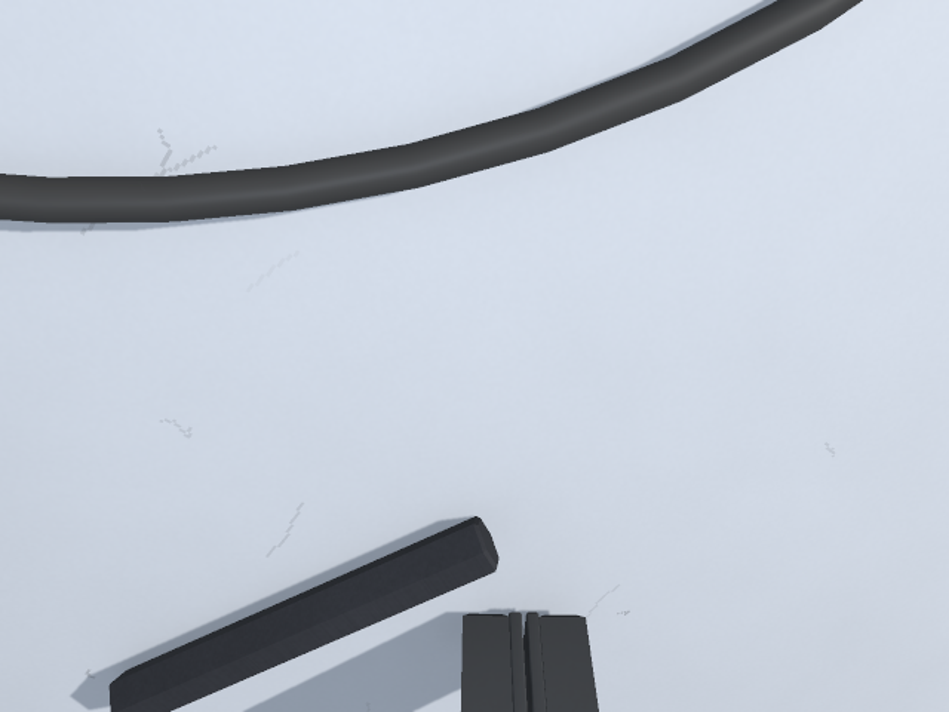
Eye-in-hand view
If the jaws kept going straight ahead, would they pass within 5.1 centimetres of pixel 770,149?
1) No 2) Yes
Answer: 1
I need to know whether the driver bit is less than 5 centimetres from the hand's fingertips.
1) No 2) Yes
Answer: 2
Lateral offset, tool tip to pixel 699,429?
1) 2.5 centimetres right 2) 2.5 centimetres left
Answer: 1
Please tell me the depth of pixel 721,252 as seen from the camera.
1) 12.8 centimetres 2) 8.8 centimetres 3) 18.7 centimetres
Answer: 2
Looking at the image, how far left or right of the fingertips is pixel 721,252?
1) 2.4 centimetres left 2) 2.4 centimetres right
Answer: 2
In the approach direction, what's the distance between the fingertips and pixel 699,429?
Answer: 0.9 centimetres
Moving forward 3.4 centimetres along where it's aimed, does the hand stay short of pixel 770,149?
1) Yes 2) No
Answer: 2
